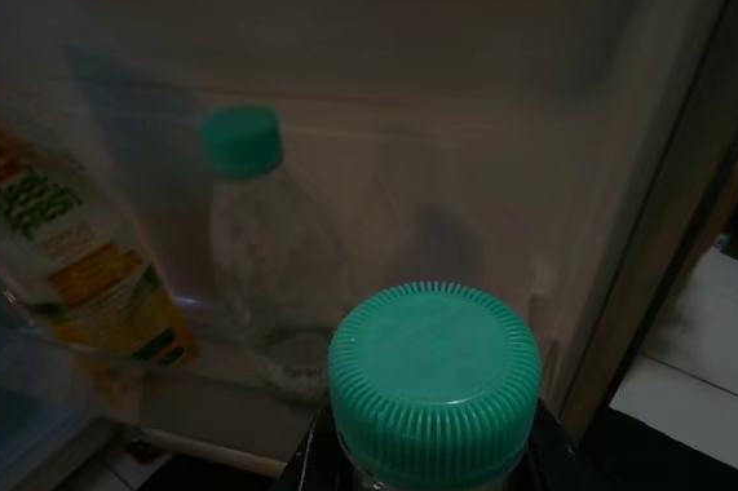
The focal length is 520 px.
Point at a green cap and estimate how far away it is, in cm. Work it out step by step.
Pixel: (437, 365)
Edges: (330, 387), (538, 387)
Apparent size = 538 − 330 = 208 px
Real size ≈ 2.8 cm
Depth = focal length × real size / apparent size = 520 × 2.8 / 208 = 7.0 cm
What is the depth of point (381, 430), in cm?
6.5
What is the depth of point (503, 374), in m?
0.069
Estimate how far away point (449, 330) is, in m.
0.074
